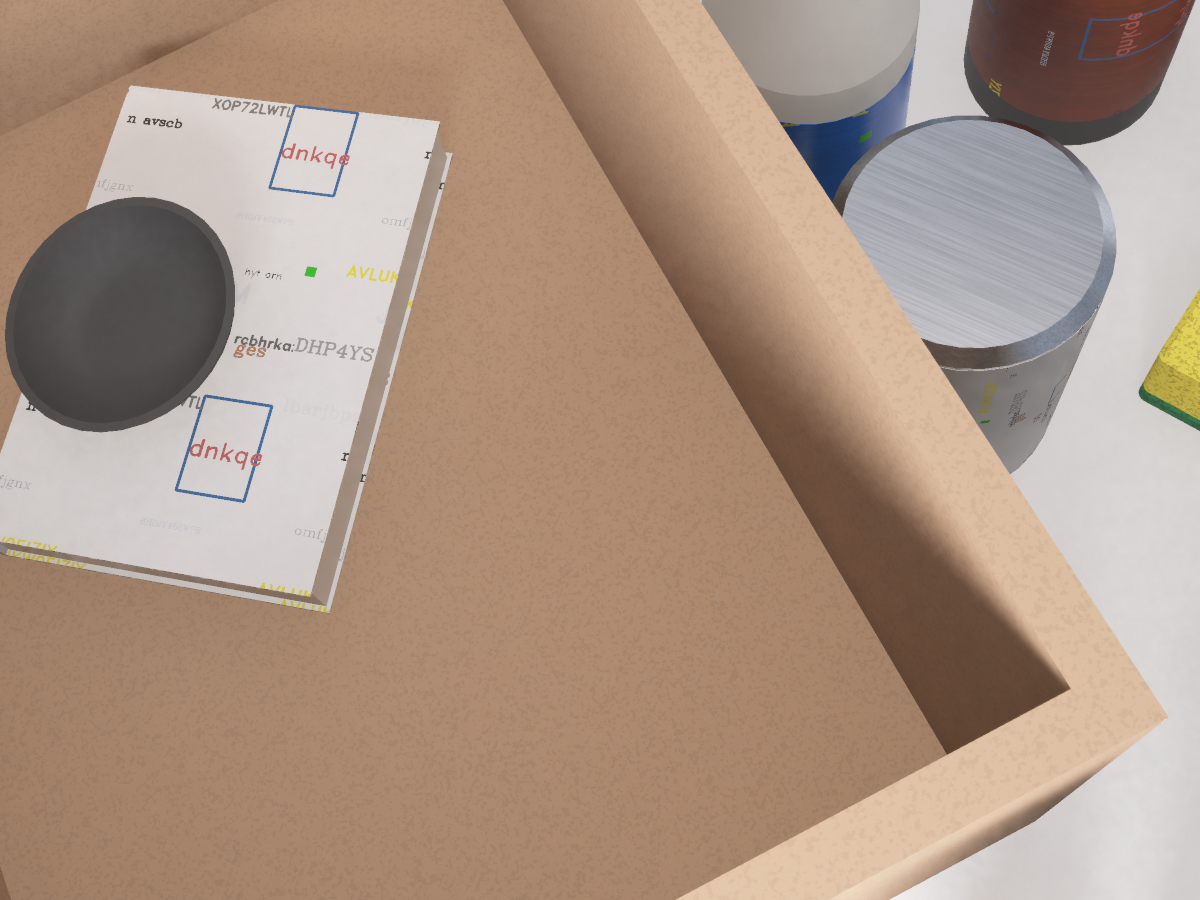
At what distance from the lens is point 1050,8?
45.5cm

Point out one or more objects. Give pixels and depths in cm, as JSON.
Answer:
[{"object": "can", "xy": [988, 260], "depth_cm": 38.7}, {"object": "book", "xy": [284, 367], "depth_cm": 49.6}]

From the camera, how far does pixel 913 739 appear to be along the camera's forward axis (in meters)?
0.452

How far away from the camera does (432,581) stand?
0.488m

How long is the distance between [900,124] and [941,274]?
0.304 feet

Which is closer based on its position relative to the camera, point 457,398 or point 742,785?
point 742,785

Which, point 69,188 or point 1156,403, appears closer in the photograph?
point 1156,403

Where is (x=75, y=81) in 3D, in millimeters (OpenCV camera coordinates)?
(-195, -137, 562)

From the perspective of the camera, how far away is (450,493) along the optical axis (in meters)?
0.497

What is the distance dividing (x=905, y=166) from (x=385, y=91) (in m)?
0.230

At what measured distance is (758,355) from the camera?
425 mm

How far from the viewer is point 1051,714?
0.943 feet

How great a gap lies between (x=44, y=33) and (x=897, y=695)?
0.370m

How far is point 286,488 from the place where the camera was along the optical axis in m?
0.481

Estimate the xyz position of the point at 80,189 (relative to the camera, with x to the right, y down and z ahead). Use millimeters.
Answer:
(-191, -96, 556)

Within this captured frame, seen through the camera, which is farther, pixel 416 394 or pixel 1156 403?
pixel 416 394

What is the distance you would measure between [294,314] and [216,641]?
11.0cm

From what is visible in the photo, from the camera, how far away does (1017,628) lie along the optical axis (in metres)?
0.304
